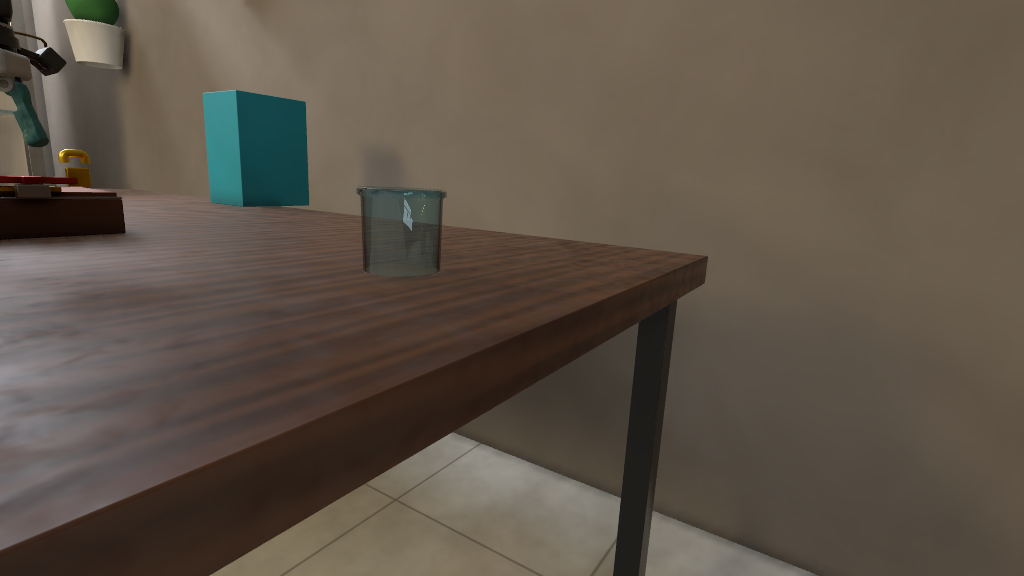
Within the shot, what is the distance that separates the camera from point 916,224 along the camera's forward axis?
1.09 m

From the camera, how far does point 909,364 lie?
113.2 centimetres

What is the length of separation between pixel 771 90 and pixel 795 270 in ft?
1.40

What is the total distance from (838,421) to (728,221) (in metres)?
0.54

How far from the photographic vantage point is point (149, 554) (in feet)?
0.63

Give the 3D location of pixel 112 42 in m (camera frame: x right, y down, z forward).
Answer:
(-2.166, -1.331, 2.784)

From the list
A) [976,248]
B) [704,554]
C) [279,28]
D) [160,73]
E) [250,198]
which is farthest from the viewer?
[160,73]

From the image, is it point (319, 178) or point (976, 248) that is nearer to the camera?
point (976, 248)

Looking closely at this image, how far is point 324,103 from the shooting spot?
2.05 metres

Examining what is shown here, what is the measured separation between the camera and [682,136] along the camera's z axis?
132.2 cm

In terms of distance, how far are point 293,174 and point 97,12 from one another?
7.196 ft

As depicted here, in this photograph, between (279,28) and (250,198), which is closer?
(250,198)

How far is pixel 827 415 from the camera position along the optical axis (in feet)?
4.05

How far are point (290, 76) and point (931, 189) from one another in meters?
2.20

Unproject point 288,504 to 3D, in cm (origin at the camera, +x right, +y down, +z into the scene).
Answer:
(-10.5, 10.1, 24.0)

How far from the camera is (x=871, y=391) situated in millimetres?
1178

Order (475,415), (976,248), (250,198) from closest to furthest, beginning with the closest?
1. (475,415)
2. (976,248)
3. (250,198)

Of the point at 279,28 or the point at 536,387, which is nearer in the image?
the point at 536,387

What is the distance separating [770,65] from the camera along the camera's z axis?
1192 millimetres

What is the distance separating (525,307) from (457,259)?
27.8 centimetres

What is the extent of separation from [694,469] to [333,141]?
1758 mm

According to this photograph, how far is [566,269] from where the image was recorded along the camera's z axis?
697 millimetres

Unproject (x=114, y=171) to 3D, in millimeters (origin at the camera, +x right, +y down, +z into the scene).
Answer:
(-2495, -731, 3222)
